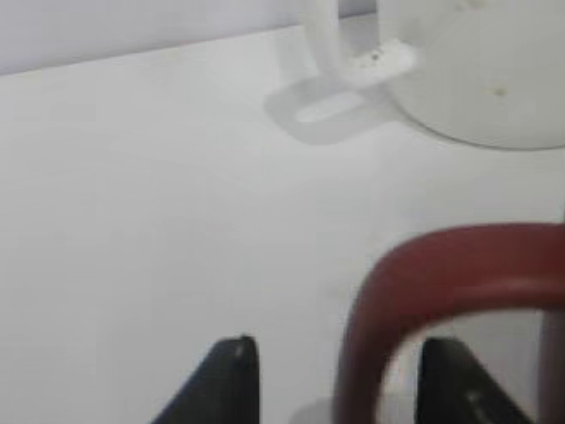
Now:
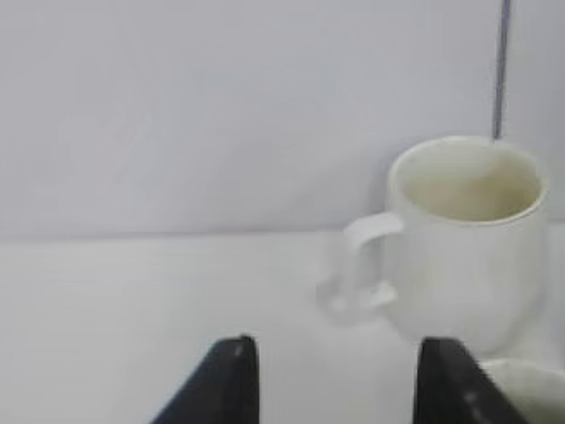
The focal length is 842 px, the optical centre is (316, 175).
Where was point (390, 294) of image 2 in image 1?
[404, 59]
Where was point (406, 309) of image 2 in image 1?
[435, 79]
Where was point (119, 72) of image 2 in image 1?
out of view
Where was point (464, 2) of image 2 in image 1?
out of view
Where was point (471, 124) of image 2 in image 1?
out of view
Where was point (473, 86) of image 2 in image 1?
out of view
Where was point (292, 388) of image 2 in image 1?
[247, 246]
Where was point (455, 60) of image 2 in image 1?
out of view
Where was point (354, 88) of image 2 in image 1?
out of view
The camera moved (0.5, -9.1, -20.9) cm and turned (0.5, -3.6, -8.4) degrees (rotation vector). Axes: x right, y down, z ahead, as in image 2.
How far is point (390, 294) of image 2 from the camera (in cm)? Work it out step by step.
Match in image 1: (404, 59)
Lens distortion: small
Without the rotation = (404, 59) rotated by (-0.5, 3.6, 8.4) degrees = (473, 84)
Shift in y = 84 - 294 = -210 px
Pixels from centre = 84 - 175 = -91 px
Depth = (focal length * move down - pixels from centre * move ahead) / shift = (842 * (-9.1) - (-91) * (-20.9)) / (-210) = (-7662.2 - 1901.9) / (-210) = -9564.1 / (-210) = 45.5 cm
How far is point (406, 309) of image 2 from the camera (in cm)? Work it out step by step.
Match in image 1: (435, 79)
Lens distortion: small
Without the rotation = (435, 79) rotated by (-0.5, 3.6, 8.4) degrees = (502, 108)
Shift in y = 108 - 309 = -201 px
Pixels from centre = 108 - 175 = -67 px
Depth = (focal length * move down - pixels from centre * move ahead) / shift = (842 * (-9.1) - (-67) * (-20.9)) / (-201) = (-7662.2 - 1400.3) / (-201) = -9062.5 / (-201) = 45.1 cm
